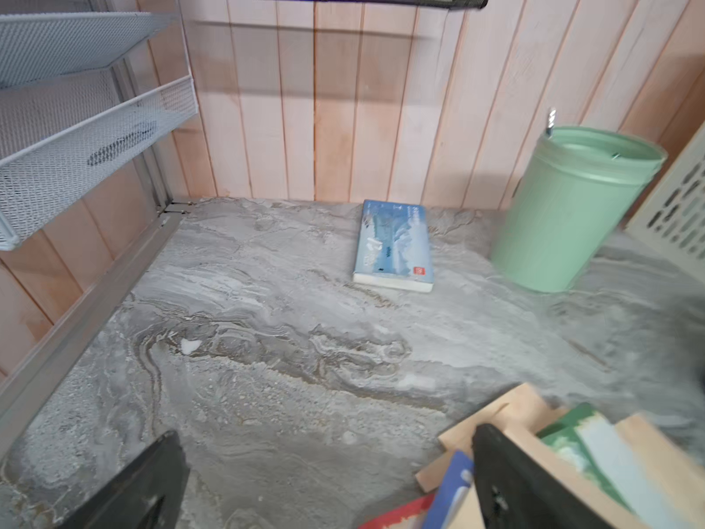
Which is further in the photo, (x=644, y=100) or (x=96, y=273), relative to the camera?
(x=644, y=100)

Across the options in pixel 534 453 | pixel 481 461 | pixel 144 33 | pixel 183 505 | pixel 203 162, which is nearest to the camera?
pixel 481 461

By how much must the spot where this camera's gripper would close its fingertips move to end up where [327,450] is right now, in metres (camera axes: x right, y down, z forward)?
(-0.013, 0.087, 0.139)

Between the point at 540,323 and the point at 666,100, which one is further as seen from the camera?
the point at 666,100

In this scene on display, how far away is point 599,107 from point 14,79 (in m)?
0.743

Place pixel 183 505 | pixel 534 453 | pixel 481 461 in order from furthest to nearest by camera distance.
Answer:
pixel 534 453 → pixel 183 505 → pixel 481 461

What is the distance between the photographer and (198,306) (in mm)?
330

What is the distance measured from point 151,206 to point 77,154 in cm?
26.1

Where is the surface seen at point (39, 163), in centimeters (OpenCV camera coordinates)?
(-23.5, -7.1, 20.4)

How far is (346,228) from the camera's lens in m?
0.469

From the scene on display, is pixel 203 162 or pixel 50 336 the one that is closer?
pixel 50 336

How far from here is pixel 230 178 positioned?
0.510m

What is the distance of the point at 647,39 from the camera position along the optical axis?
451 mm

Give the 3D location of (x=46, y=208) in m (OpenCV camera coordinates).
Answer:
(-0.235, -0.041, 0.209)

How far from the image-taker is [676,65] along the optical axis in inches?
18.58

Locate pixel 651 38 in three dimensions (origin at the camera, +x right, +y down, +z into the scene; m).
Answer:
(0.410, -0.293, 0.451)

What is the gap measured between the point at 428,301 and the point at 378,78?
0.315m

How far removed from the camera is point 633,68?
0.470m

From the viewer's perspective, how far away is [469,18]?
417 millimetres

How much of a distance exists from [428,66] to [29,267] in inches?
22.08

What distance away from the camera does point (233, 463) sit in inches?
8.58

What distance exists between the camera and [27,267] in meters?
0.300

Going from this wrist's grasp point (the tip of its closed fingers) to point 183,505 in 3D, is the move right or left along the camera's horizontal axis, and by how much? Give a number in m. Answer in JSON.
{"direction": "left", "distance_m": 0.111}

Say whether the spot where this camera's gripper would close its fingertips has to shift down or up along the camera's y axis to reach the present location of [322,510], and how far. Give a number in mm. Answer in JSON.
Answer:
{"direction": "down", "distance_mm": 110}

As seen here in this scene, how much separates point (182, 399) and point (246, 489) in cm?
9.4

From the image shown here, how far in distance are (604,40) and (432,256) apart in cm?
36.6

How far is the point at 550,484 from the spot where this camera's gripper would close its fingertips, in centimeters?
5.8
